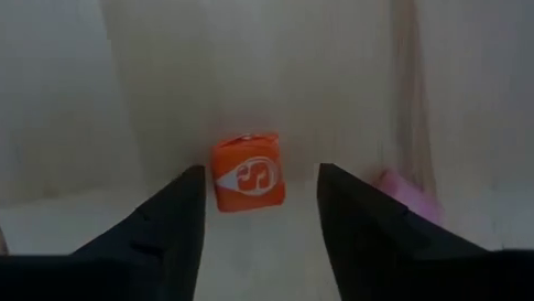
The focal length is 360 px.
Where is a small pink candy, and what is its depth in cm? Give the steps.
Pixel: (394, 185)
Edges: (381, 176), (439, 215)
Size in the image = sqrt((439 - 381)^2 + (215 - 176)^2) = 70 px
Physical size ≈ 2.3 cm
Distance = focal length * physical size / size in the image = 360 * 2.3 / 70 = 11.8 cm
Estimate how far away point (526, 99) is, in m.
0.12
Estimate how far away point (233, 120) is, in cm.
10.8
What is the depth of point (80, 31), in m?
0.10
